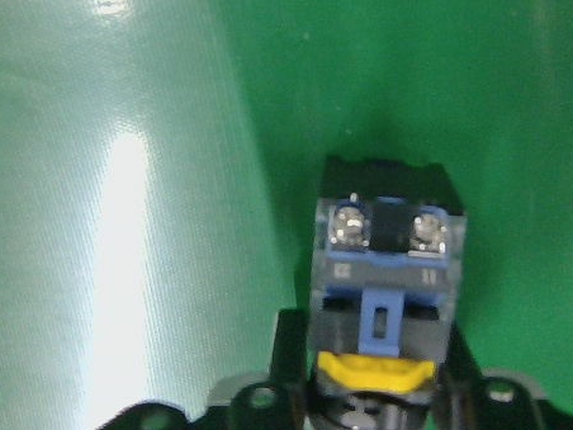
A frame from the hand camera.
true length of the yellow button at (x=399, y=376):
1 in.
